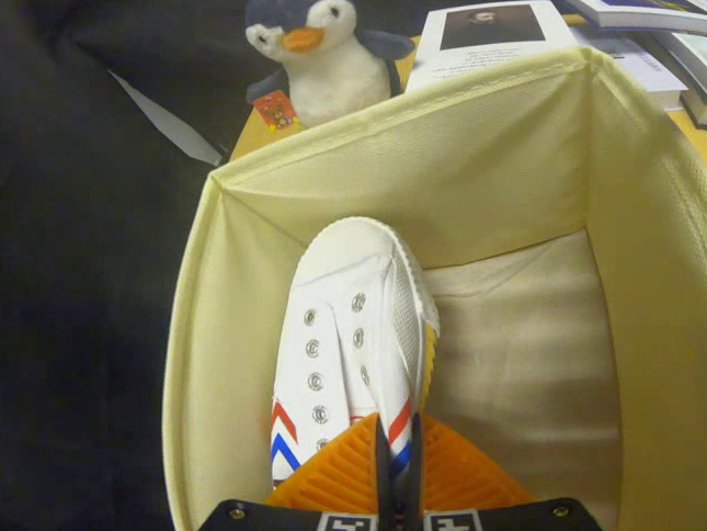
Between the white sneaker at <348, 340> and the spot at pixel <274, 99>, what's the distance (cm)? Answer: Approximately 32.7 cm
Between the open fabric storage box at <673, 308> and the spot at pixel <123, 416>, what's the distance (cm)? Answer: Approximately 86.9 cm
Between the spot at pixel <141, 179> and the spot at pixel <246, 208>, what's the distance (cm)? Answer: Approximately 70.0 cm
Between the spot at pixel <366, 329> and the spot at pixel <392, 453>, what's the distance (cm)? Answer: Approximately 5.6 cm
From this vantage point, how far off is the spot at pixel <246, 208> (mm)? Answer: Approximately 197 mm
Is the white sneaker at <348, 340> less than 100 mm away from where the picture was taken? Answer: No
